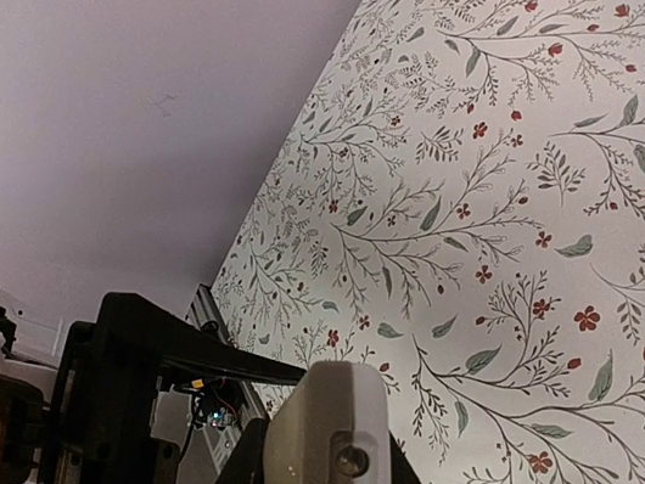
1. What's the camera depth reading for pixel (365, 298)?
About 15.9in
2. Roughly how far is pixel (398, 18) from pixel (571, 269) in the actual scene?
About 17.5in
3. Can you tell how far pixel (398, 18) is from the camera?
About 20.9in
